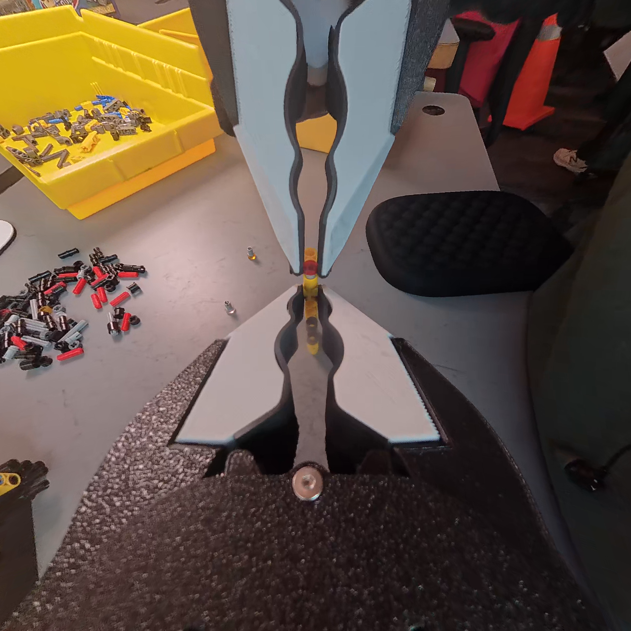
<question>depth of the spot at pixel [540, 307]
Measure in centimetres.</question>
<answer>Around 21.3 cm.</answer>
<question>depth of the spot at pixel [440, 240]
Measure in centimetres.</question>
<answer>Around 24.4 cm.</answer>
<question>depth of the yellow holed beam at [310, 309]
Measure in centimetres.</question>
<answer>Around 15.1 cm.</answer>
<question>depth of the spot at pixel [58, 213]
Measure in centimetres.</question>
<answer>Around 29.2 cm.</answer>
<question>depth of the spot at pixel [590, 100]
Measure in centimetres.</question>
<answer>Around 216.0 cm.</answer>
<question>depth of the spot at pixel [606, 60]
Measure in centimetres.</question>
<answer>Around 249.1 cm.</answer>
